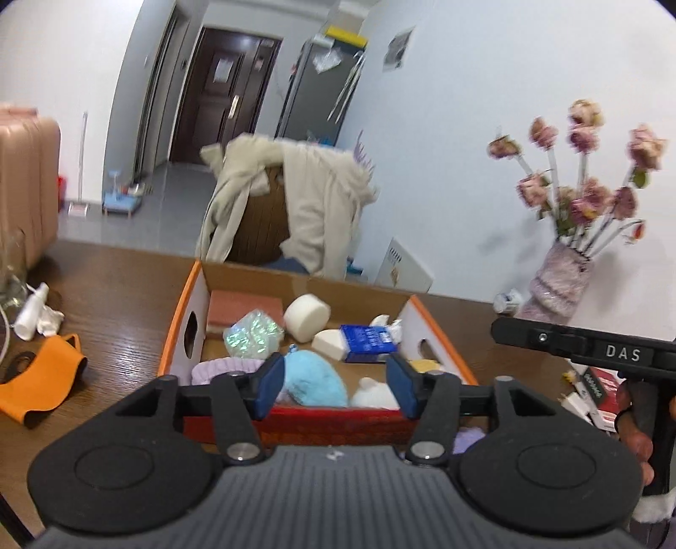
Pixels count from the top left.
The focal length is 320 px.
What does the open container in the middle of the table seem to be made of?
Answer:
It seems to be made of cardboard.
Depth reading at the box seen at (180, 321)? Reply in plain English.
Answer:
Along the camera's viewing axis, the box seen at (180, 321) is 1 foot out.
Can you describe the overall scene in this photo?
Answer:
A black two-fingered gripper is held over a brown table in a room with pale walls. An open container of assorted small items sits on the table, with a vase of flowers off to one side. Behind the table are a draped chair and a dark door.
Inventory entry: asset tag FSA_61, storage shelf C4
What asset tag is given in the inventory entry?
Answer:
FSA_61
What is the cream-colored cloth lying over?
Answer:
The cream-colored cloth is draped over the back of a chair behind the table.
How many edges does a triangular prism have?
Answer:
Nine edges
